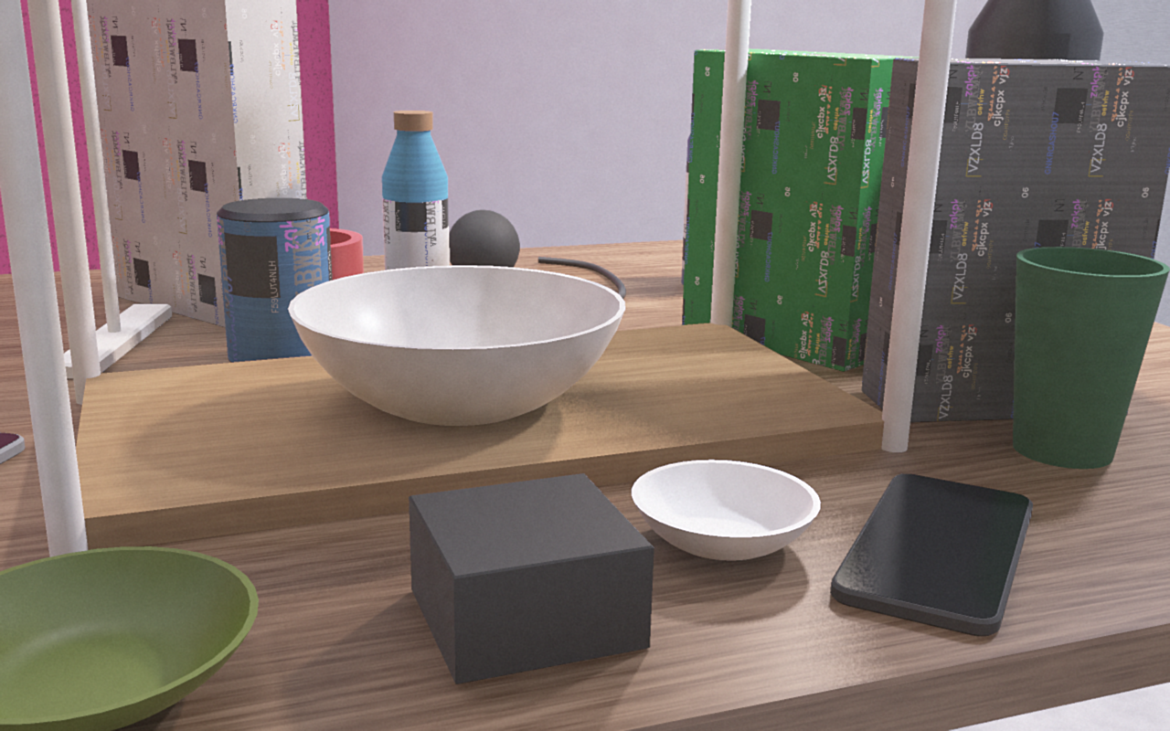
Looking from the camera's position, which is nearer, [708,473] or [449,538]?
[449,538]

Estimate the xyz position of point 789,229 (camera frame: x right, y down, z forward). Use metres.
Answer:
(0.146, -0.097, 0.815)

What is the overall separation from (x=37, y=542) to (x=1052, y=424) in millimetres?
530

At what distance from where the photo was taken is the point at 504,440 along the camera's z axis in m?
0.62

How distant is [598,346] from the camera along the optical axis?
0.62 meters

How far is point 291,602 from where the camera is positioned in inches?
19.00

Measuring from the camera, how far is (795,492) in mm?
555

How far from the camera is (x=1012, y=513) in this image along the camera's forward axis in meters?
0.56

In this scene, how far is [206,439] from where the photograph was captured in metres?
0.61

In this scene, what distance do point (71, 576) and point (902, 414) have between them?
438mm

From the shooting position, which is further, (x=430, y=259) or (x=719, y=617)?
(x=430, y=259)

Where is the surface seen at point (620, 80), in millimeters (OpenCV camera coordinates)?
(110, -886, 3551)

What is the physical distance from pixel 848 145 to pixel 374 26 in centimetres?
346.6

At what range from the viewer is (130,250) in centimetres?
94.2

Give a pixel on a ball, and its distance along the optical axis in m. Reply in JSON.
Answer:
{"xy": [483, 240], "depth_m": 1.003}

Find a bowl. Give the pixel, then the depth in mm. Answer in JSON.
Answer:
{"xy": [457, 322], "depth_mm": 745}

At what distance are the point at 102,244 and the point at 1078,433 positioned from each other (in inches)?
25.57

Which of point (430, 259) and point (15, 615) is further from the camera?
point (430, 259)

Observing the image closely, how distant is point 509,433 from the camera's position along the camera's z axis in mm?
630
